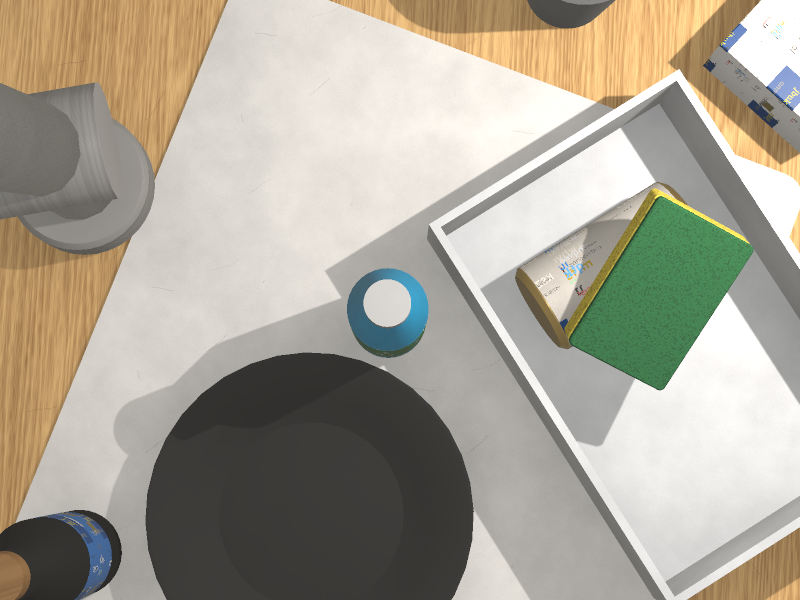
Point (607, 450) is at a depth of 111.9 centimetres.
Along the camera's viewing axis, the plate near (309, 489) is 111.5 centimetres out.
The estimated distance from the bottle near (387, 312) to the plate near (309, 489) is 18.4 centimetres.
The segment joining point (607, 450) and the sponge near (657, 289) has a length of 14.3 centimetres.
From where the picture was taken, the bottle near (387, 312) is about 99.3 centimetres away.
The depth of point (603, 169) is 113.8 centimetres.
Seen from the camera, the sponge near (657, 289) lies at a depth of 103.5 centimetres.
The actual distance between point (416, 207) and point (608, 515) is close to 25.7 centimetres.
